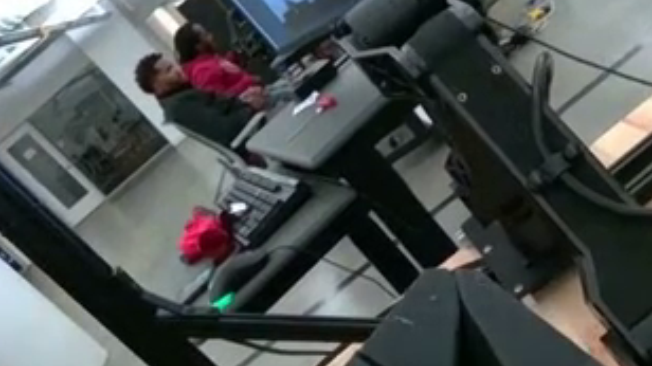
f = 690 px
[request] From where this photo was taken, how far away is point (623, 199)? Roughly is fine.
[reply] About 33 cm.
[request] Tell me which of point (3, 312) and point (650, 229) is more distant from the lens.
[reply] That would be point (3, 312).
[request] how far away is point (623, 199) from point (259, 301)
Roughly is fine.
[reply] Estimated: 84 cm.
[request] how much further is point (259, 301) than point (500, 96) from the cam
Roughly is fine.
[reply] The gap is 76 cm.
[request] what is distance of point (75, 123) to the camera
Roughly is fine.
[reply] Looks like 506 cm.
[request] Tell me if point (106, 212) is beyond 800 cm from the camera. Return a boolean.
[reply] false
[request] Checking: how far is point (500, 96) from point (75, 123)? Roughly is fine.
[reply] About 507 cm.
